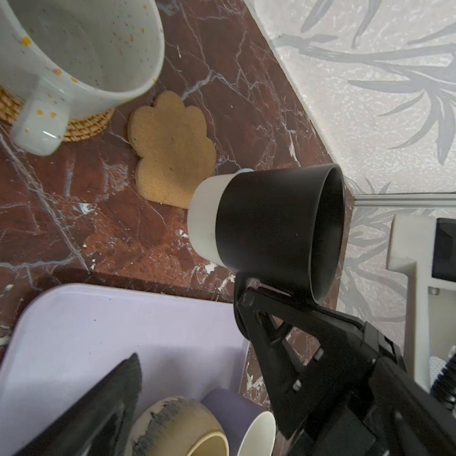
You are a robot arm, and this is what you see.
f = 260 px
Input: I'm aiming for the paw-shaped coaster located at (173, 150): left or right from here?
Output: left
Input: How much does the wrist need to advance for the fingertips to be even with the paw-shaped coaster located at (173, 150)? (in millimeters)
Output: 246
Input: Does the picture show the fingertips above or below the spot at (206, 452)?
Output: above
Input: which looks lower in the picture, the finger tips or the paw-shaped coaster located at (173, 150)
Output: the finger tips
